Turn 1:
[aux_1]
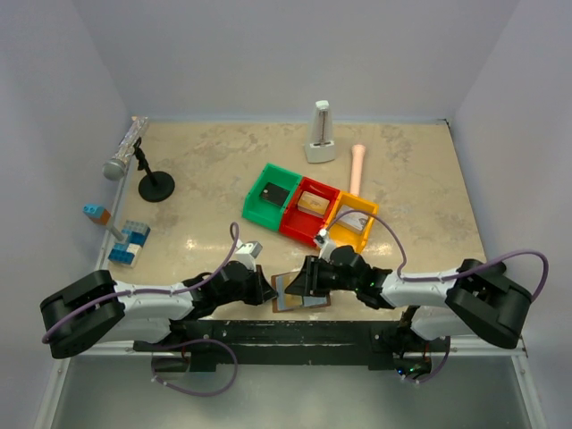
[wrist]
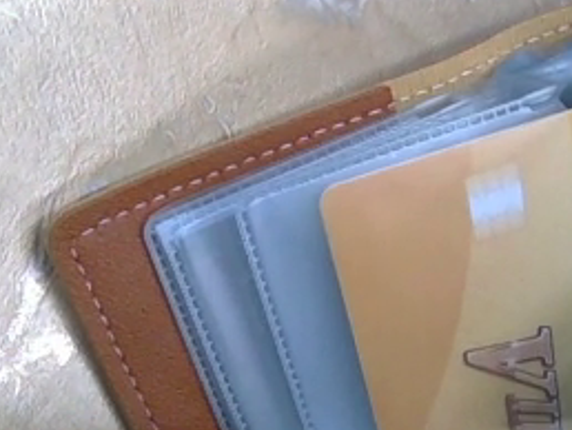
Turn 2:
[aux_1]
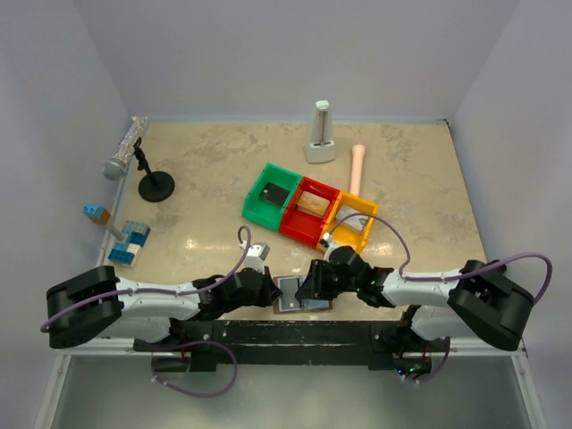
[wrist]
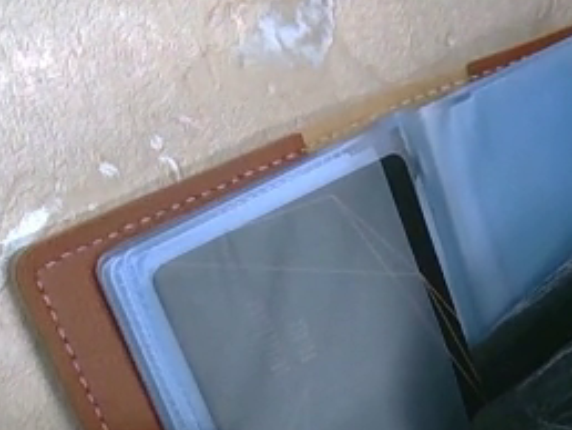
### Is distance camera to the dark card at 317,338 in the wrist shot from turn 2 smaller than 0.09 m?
no

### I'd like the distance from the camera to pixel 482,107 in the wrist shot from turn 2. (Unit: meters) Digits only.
0.176

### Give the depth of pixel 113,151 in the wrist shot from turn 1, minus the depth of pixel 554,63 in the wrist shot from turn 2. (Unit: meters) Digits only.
-0.051

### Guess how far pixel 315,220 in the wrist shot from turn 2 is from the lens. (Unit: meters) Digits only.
0.156

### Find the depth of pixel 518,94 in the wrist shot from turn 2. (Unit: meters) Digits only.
0.181

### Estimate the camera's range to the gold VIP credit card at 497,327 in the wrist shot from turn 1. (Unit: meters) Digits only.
0.141

